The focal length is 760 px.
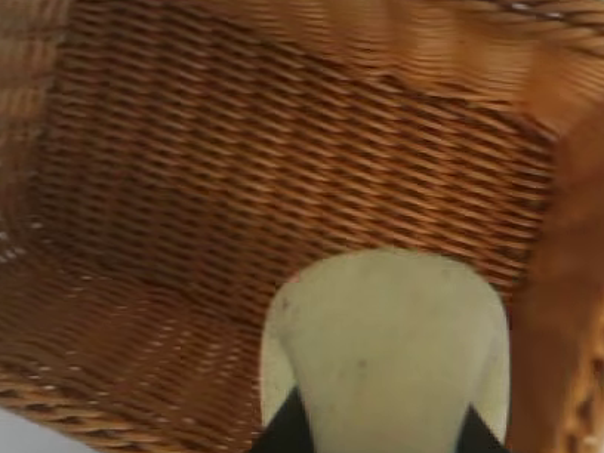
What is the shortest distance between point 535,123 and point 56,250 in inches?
8.44

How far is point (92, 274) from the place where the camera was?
341 mm

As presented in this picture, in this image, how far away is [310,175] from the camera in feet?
1.03

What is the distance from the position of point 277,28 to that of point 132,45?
0.226 feet

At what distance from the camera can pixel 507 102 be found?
0.931 feet

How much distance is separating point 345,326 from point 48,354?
21.0cm

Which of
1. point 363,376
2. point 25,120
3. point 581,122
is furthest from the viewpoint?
point 25,120

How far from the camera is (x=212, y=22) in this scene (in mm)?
323

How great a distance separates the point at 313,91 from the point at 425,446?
0.24 m

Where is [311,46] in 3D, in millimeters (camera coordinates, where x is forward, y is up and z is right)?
(302, 71, 4)

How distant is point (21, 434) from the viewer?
1.237 feet

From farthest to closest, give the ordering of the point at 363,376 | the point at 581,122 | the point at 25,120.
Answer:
the point at 25,120 > the point at 581,122 > the point at 363,376

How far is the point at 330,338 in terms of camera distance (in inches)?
4.12

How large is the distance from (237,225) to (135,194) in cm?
4.8

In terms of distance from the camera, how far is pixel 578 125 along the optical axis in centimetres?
25.5

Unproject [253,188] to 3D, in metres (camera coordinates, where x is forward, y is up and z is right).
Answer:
(0.321, 0.015, -0.020)

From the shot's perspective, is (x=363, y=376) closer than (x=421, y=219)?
Yes

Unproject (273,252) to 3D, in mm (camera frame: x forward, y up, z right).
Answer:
(320, -11, -12)

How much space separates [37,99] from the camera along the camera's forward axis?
0.34m

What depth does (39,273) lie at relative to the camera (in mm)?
338

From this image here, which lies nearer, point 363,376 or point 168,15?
point 363,376

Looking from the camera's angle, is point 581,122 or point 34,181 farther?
point 34,181

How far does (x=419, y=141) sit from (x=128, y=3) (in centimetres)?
13.7
